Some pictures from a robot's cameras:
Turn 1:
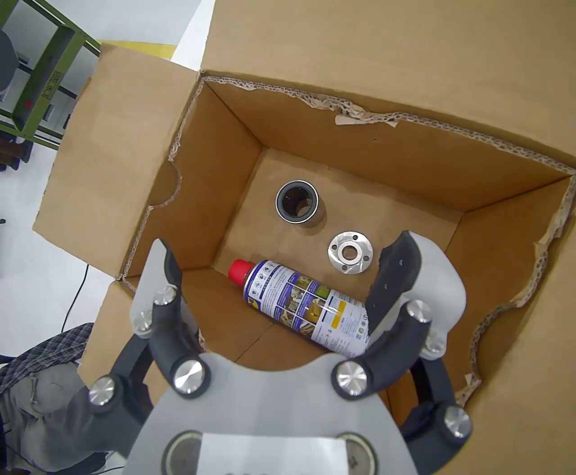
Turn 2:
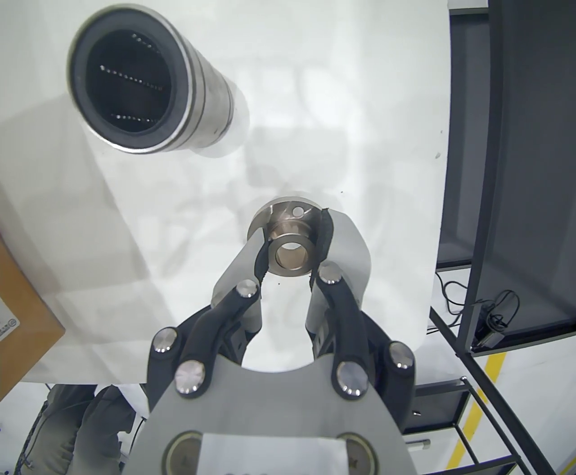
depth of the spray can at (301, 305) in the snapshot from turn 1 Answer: about 9.4 inches
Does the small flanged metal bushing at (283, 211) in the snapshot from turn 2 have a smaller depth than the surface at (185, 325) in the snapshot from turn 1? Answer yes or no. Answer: no
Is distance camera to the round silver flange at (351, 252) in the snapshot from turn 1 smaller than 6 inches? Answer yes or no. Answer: no
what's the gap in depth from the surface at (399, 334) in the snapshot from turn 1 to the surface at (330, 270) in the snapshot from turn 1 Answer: about 9.0 inches
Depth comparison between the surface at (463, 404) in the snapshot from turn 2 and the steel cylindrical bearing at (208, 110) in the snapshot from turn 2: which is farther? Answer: the surface at (463, 404) in the snapshot from turn 2
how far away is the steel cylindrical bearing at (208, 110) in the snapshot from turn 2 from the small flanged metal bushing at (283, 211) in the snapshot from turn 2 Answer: about 2.5 inches
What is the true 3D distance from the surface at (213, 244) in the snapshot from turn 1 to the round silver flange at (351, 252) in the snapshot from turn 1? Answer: about 8.1 inches
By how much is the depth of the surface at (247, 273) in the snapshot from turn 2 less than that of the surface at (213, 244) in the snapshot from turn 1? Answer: 9.4 inches
